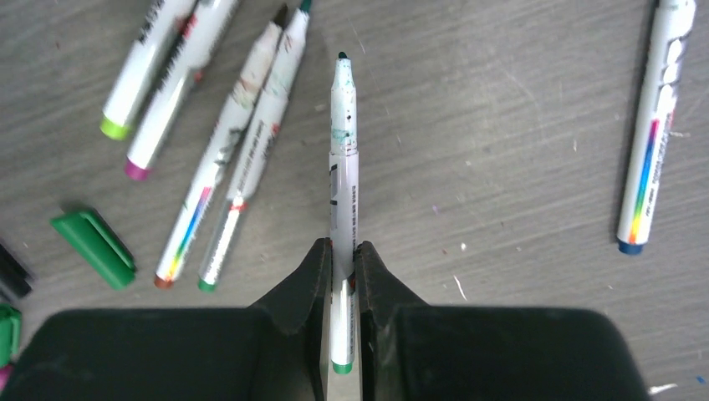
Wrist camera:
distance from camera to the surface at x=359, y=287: 10.9 centimeters
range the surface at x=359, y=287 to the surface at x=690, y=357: 22.0 centimeters
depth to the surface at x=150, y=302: 18.5 centimeters
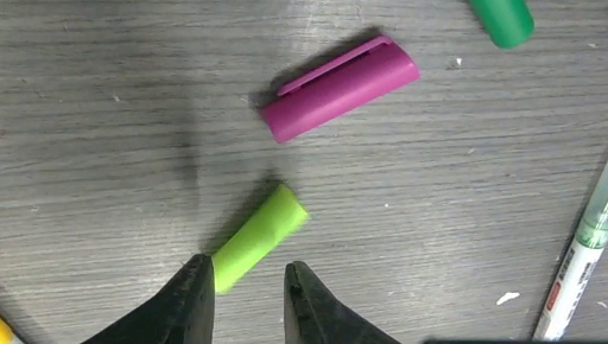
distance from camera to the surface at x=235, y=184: 15.5 centimeters
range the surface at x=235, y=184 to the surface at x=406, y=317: 11.2 centimeters
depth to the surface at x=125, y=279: 16.5 centimeters
